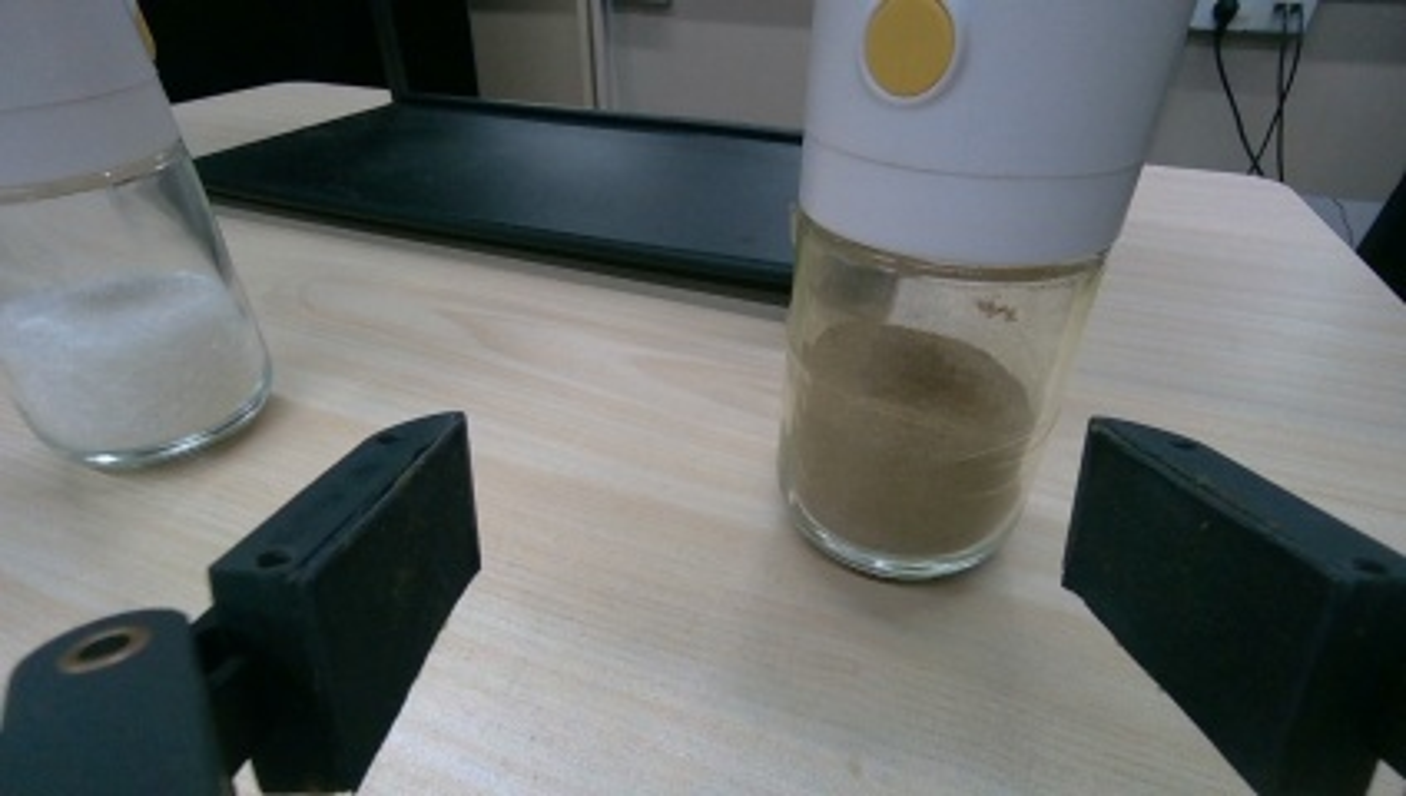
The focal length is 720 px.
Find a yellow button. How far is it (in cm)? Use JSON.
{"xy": [910, 38], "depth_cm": 10.4}
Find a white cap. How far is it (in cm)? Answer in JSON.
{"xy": [983, 107], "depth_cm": 10.5}
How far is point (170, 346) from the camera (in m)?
0.18
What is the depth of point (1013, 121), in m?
0.11
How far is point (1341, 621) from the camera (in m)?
0.06
